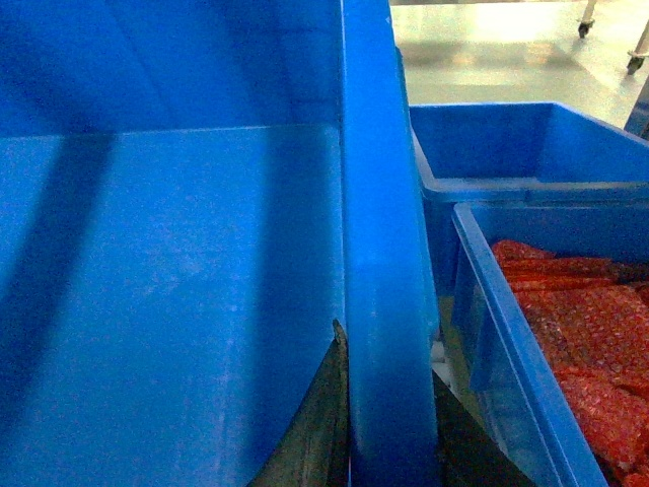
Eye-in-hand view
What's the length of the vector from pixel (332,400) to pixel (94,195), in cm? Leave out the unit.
28.7
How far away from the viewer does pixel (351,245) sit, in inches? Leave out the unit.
3.3
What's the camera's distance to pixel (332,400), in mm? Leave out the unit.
74
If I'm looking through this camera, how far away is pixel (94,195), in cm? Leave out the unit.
29.4
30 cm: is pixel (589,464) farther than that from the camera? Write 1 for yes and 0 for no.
0
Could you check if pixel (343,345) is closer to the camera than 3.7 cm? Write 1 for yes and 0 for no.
0
